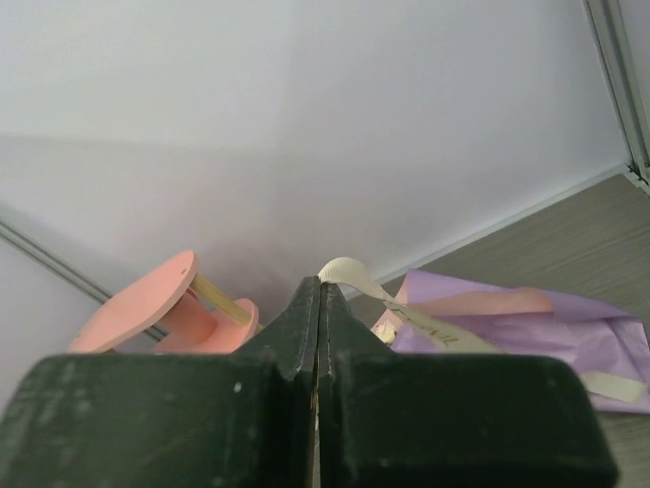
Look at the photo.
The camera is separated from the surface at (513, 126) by 72 centimetres.
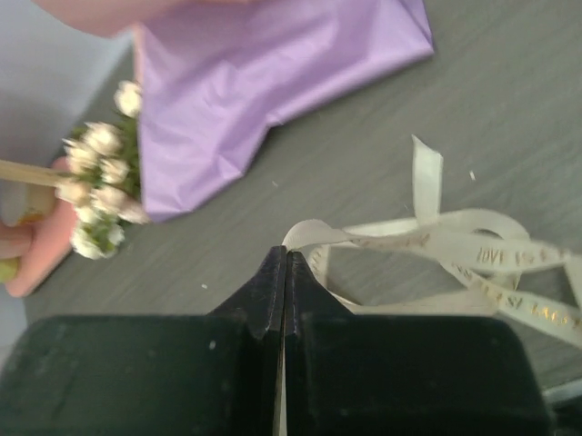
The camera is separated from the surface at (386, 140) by 35 centimetres.
